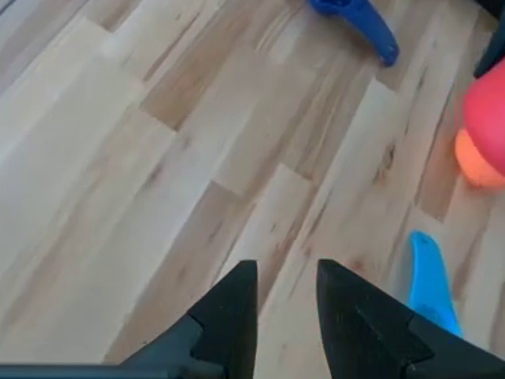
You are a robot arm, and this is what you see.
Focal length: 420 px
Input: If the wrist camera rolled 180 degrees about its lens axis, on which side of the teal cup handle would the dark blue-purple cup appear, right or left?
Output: right
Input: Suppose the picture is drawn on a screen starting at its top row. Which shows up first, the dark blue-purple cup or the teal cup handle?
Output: the dark blue-purple cup
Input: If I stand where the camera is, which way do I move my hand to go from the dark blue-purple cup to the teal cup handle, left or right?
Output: right
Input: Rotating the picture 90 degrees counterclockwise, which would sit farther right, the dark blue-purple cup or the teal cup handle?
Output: the teal cup handle
